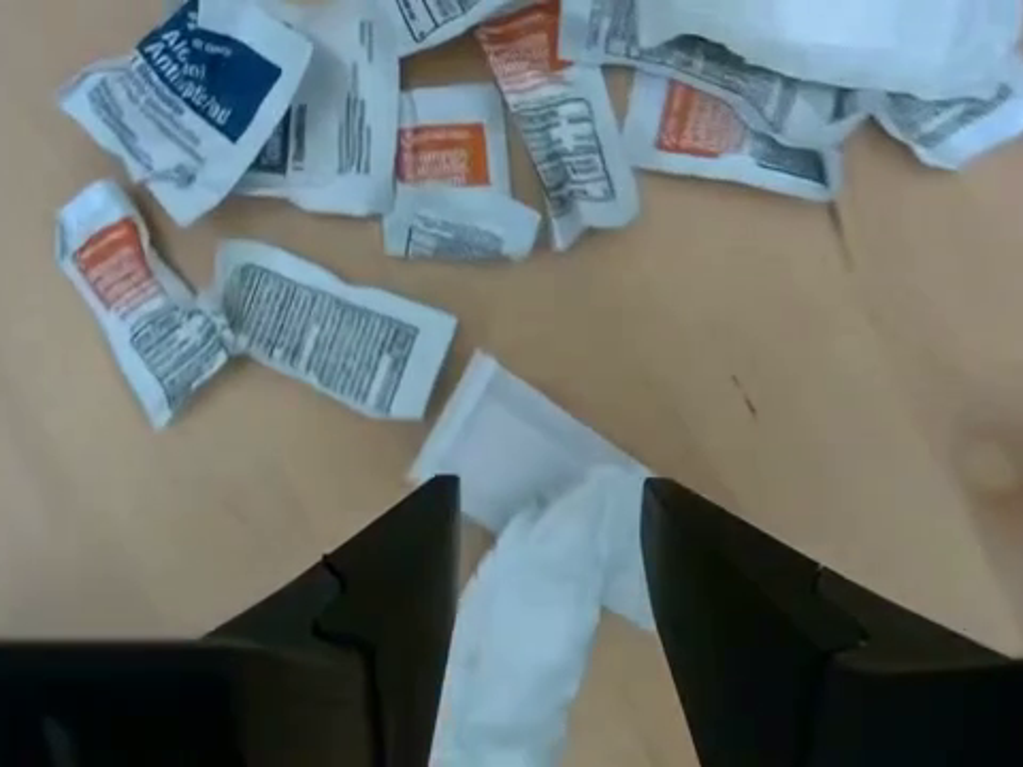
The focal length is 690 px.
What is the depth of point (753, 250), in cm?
15.9
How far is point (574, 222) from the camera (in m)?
0.153
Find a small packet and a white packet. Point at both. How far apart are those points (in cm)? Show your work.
Small packet: pixel (687, 135), depth ≈ 15.3 cm
White packet: pixel (160, 331), depth ≈ 15.9 cm
Gap in the image plane ≈ 12.8 cm
Depth gap = 15.9 - 15.3 = 0.6 cm
Distance = √(gap in the image plane² + depth gap²) = √(12.8² + 0.6²) = 12.8 cm
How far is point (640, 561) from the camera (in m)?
0.164
